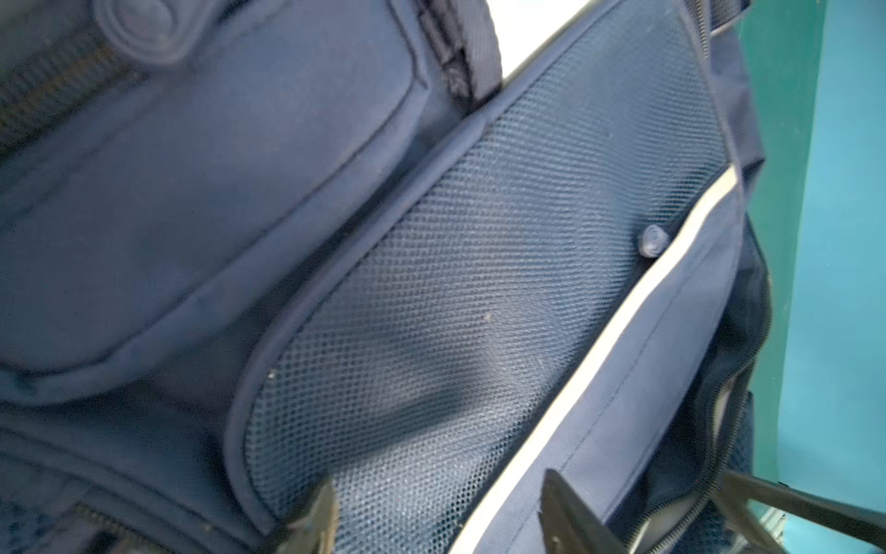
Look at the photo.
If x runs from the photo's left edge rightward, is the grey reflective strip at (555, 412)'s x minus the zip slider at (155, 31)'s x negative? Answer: no
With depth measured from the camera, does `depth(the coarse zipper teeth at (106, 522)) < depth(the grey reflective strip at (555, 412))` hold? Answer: yes
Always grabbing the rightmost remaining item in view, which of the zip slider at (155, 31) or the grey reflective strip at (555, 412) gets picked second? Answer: the zip slider
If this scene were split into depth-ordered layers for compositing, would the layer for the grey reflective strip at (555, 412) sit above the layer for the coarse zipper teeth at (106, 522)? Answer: no
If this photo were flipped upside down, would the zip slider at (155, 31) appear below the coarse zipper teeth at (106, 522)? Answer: yes
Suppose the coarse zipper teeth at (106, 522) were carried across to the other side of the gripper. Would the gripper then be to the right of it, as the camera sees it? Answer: no
